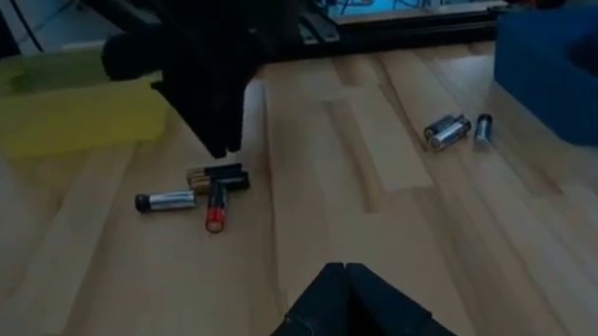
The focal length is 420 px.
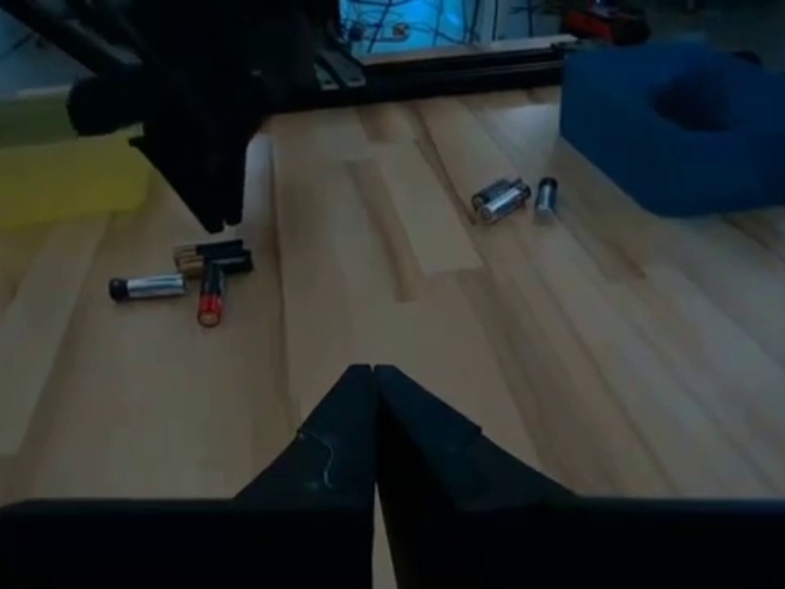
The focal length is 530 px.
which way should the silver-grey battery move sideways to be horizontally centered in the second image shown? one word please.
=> Right.
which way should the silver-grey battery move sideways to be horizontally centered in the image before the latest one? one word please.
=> Right.
